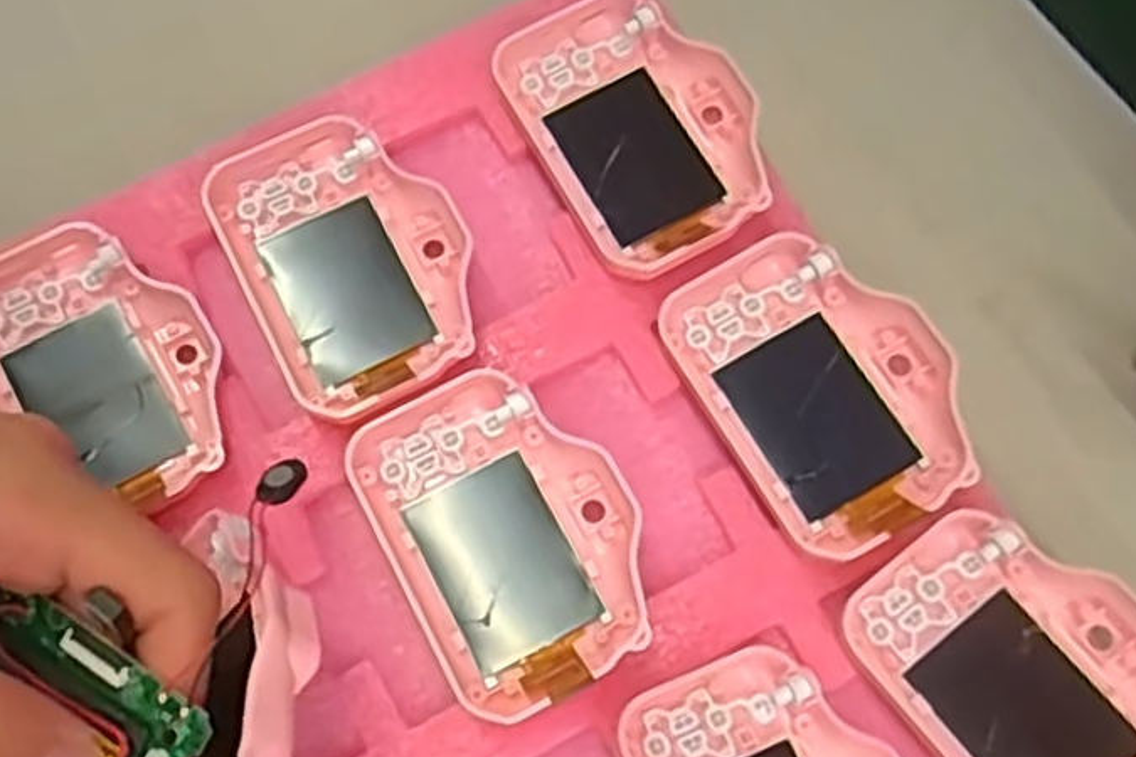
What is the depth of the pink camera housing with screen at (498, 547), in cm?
28.8
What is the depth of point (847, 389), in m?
0.29
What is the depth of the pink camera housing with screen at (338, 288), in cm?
31.1
